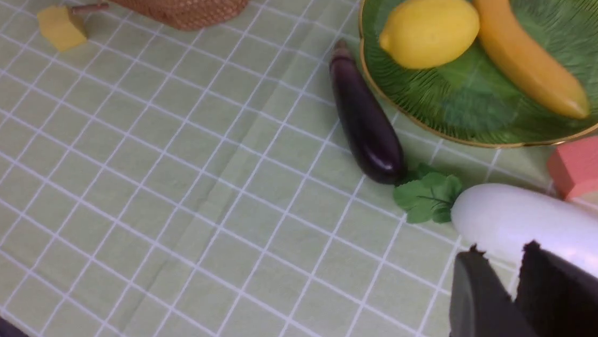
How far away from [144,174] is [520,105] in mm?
362

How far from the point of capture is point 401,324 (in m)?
0.384

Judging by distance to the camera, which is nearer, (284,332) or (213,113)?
(284,332)

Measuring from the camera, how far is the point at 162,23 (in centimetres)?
55.4

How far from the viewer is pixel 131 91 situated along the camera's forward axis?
0.528 m

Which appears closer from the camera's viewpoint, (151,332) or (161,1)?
(151,332)

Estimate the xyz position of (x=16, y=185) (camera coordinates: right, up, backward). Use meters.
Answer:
(-0.289, -0.018, -0.508)

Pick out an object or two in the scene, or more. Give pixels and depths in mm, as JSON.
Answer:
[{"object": "radish", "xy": [537, 231], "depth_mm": 347}, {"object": "yellow block", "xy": [61, 27], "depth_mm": 541}]

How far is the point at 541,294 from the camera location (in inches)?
3.73

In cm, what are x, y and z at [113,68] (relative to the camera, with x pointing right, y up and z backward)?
(-20.5, 11.1, -54.6)

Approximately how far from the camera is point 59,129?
1.725 feet

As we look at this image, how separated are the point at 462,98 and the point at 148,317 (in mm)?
344

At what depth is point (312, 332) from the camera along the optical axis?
395mm

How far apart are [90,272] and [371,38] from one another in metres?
0.343

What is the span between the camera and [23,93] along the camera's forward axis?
55.7 cm

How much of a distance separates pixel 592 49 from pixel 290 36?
11.46 inches

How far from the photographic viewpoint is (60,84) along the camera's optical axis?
55.1 centimetres
